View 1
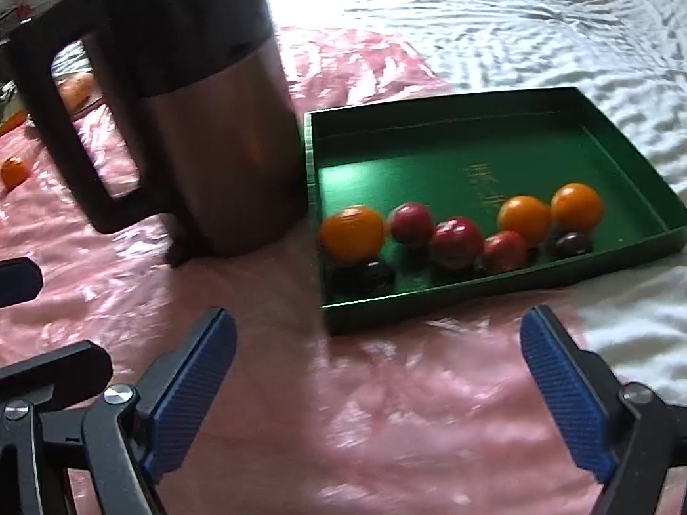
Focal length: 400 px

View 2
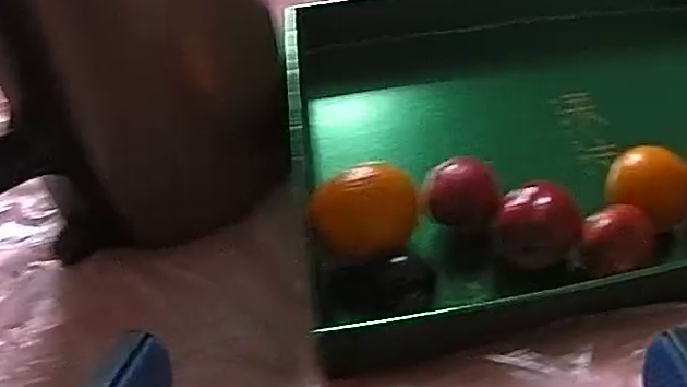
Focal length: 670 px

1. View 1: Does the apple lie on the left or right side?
right
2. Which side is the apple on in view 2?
right
